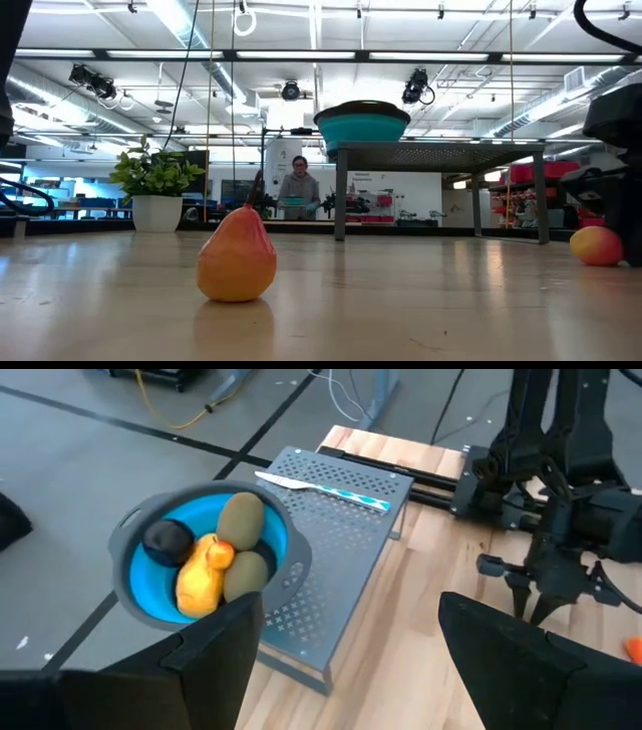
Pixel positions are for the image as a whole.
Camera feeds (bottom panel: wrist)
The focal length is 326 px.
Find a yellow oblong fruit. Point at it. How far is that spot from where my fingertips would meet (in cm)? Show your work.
Where the fingertips would meet: at (354, 609), depth ≈ 11.0 cm
Yellow oblong fruit: at (199, 586), depth ≈ 35.8 cm
Ahead = object depth − fingertip depth = 35.8 − 11.0 = 24.8 cm
Right of the fingertips ≈ -14.8 cm
Down from the fingertips ≈ 1.8 cm
Distance = √(ahead² + right² + down²) = √(24.8² + (-14.8)² + 1.8²) = 28.9 cm
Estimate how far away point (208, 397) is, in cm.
257.5
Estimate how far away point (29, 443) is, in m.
2.392
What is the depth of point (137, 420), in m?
2.474
